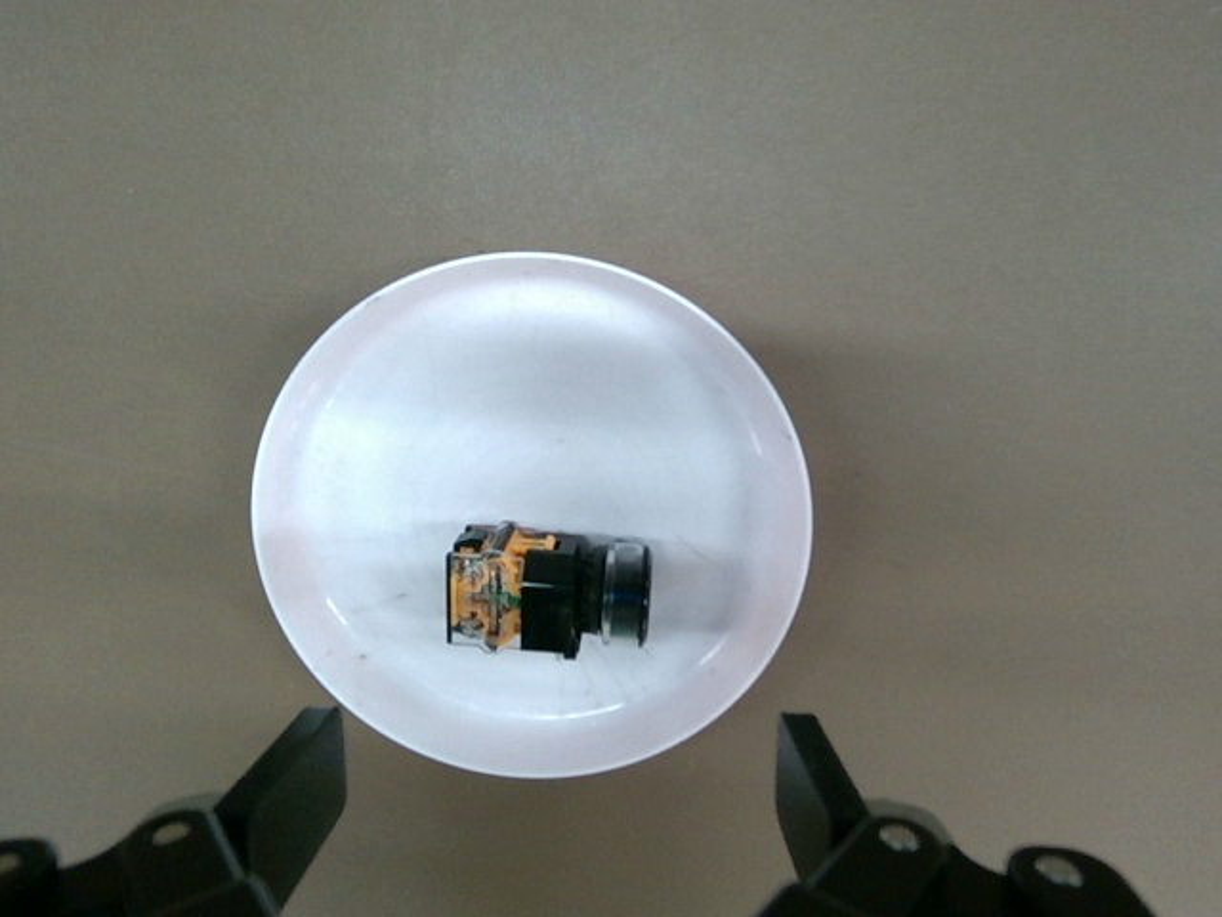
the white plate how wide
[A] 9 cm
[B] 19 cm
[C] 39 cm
[B] 19 cm
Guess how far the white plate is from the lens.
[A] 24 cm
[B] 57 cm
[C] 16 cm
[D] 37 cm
[A] 24 cm
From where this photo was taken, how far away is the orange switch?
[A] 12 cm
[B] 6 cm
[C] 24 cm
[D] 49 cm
[C] 24 cm
